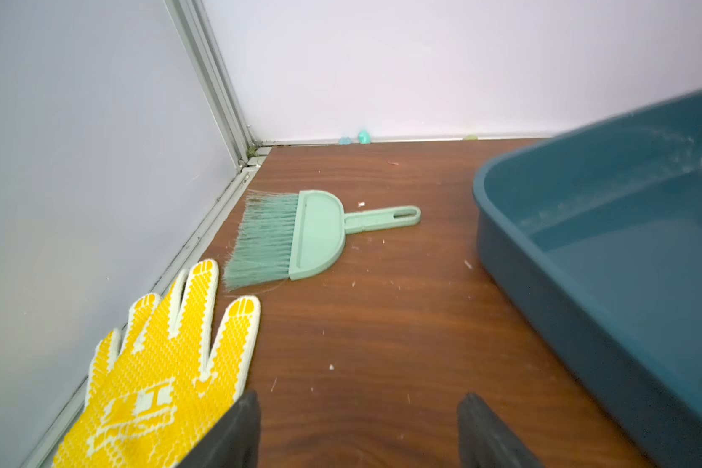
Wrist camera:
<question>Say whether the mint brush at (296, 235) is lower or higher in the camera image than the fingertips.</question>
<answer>higher</answer>
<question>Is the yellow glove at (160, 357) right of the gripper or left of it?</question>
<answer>left</answer>
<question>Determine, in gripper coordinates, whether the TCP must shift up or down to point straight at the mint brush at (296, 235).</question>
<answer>down</answer>
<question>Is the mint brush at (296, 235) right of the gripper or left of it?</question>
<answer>left</answer>
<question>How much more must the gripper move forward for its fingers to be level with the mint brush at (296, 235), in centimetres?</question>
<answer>19.6 cm</answer>
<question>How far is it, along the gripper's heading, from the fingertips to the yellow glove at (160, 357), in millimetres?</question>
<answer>93 mm</answer>
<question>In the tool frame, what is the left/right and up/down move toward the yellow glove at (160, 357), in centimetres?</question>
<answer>left by 14.9 cm, down by 8.6 cm</answer>
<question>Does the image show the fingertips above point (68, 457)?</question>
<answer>yes</answer>
